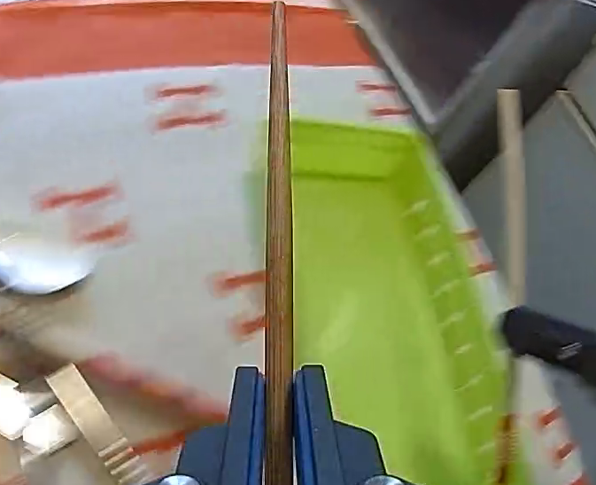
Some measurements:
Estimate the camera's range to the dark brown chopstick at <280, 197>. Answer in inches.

5.8 inches.

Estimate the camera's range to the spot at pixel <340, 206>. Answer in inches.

14.7 inches.

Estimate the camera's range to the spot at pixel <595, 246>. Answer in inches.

24.4 inches.

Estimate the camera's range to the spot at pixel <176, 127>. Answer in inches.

14.1 inches.

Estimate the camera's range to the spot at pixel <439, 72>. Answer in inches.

30.9 inches.

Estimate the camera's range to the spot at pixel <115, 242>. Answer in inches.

11.8 inches.

